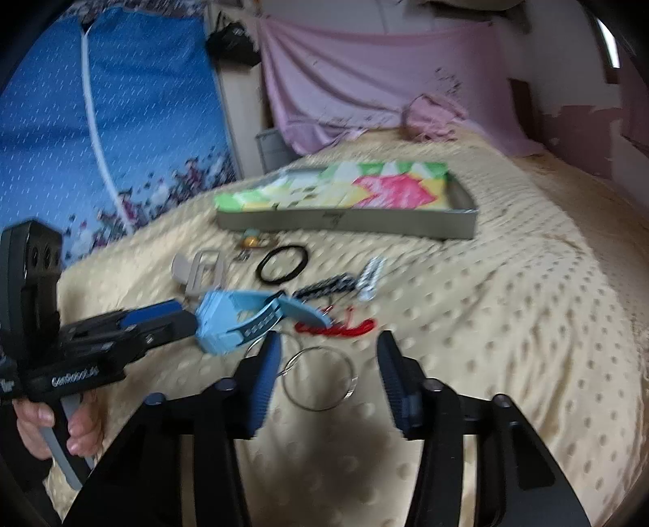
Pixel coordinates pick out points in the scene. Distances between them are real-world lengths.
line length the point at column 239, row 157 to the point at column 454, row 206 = 137.1 centimeters.
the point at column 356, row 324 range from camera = 17.2 centimeters.
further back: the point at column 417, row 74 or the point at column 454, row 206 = The point at column 417, row 74.
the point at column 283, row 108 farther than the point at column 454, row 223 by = 109.3 centimeters.
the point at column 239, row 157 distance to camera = 132.6 centimeters.
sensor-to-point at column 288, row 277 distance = 22.6 centimeters.
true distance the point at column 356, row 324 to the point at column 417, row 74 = 176.9 centimeters.
